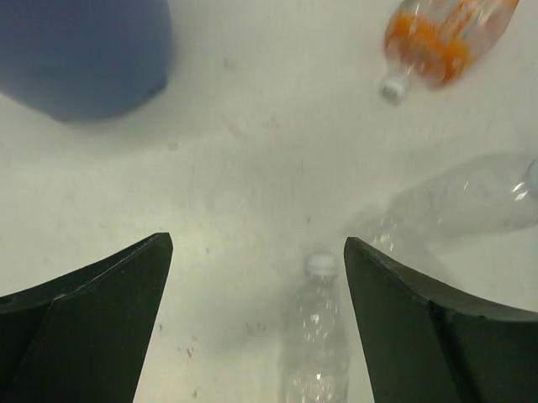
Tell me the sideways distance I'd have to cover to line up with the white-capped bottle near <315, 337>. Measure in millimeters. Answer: Right 59 millimeters
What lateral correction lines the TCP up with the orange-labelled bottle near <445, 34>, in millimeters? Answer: Right 209 millimeters
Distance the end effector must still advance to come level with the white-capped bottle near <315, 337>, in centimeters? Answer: ~3.9 centimeters
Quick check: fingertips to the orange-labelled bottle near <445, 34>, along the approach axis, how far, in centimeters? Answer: ~31.8 centimeters
